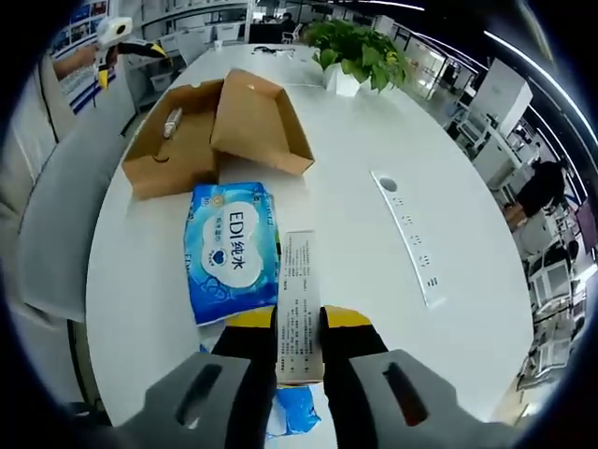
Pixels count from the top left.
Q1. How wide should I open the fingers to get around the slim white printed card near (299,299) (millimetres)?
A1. 26

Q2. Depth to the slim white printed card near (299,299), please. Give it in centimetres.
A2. 11.9

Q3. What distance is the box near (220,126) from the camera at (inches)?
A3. 10.4

